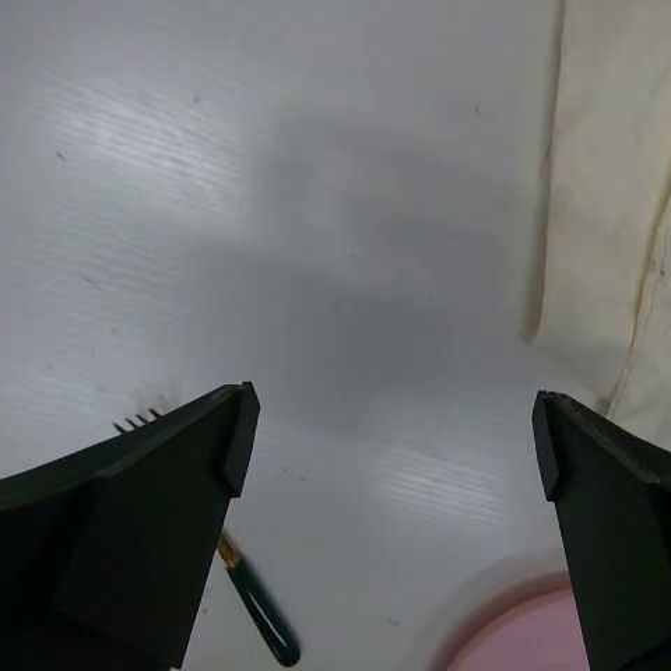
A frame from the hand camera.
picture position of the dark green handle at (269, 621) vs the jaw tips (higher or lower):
lower
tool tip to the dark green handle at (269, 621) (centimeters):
24
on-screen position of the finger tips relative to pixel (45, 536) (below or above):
above
